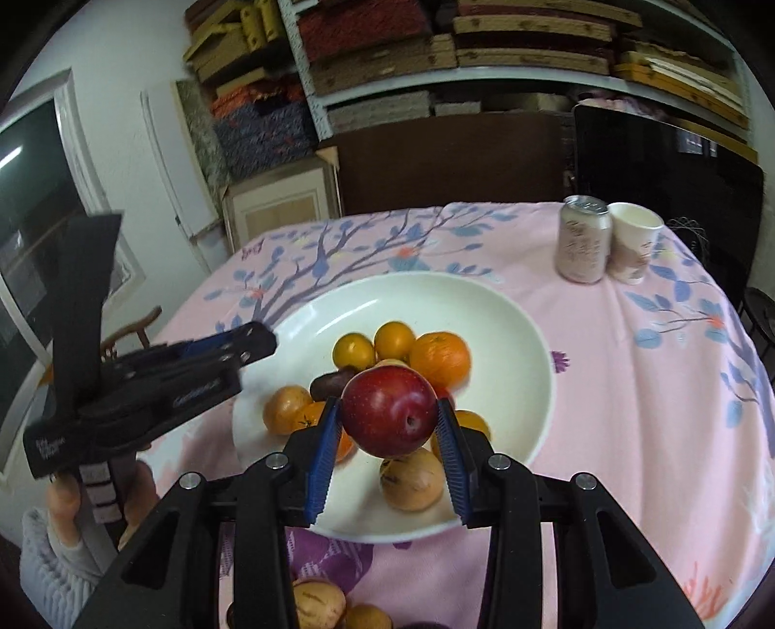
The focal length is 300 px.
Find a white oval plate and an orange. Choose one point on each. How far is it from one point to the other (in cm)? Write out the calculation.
White oval plate: pixel (509, 387), depth ≈ 21.0 cm
Orange: pixel (440, 357), depth ≈ 20.9 cm
Difference in the image plane ≈ 6.0 cm
Depth difference = 21.0 - 20.9 = 0.1 cm
Total distance = √(difference in the image plane² + depth difference²) = √(6.0² + 0.1²) = 6.0 cm
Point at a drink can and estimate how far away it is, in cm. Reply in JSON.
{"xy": [585, 219], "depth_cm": 24.8}
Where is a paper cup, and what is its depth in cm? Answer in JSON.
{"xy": [636, 226], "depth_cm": 22.3}
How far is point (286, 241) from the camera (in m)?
0.539
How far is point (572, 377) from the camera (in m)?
0.215
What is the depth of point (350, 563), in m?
0.149
